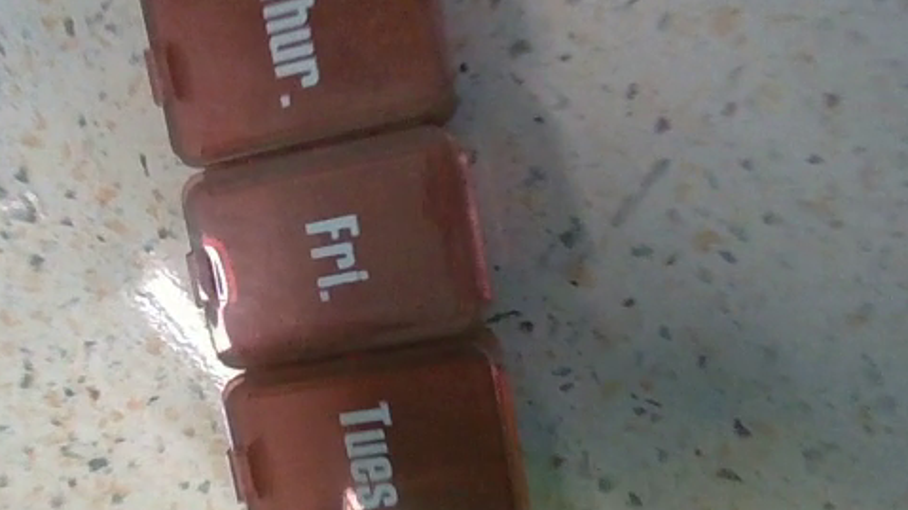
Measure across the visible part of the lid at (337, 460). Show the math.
Physical span ≈ 4.1 cm
Opposite edges: (235, 478), (516, 431)
Span in the image = √((516 − 235)² + (478 − 431)²) = 285 px
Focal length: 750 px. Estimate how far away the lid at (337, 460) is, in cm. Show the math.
Distance = focal length × physical span ÷ span in the image = 750 × 4.1 ÷ 285 = 10.8 cm
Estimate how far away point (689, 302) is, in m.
0.11
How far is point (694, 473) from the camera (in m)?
0.12
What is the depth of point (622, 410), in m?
0.12
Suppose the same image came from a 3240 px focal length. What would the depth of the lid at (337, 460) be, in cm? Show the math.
Distance = focal length × physical span ÷ span in the image = 3240 × 4.1 ÷ 285 = 46.6 cm
